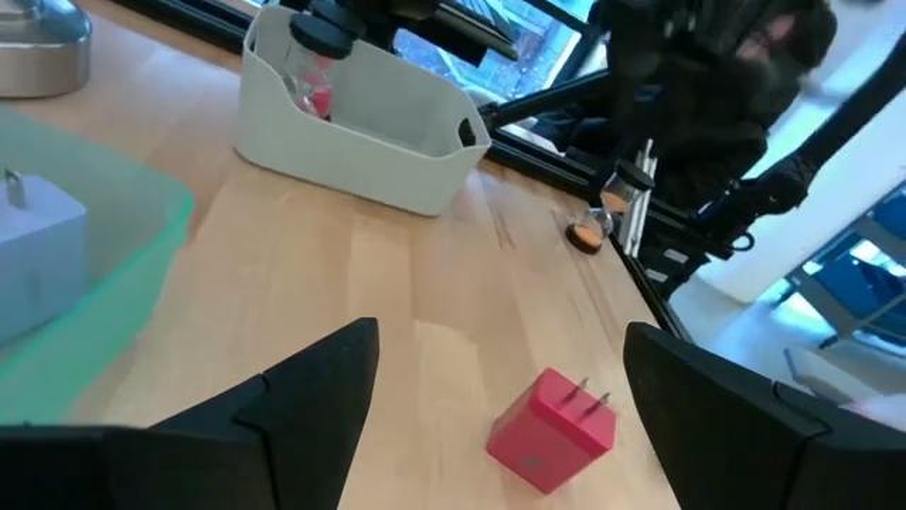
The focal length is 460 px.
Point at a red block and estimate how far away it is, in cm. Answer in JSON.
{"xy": [549, 428], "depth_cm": 23.3}
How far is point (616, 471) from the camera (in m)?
0.293
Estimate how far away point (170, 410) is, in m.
0.196
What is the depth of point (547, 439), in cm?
23.7
